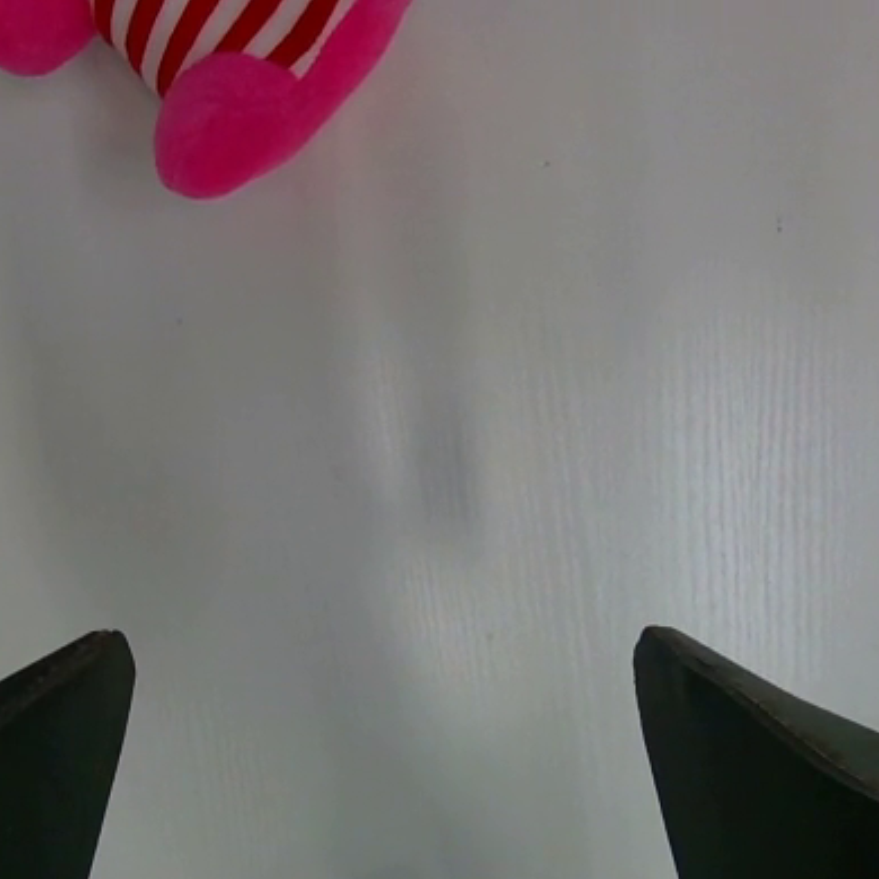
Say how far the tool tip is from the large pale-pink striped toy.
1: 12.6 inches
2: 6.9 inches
2

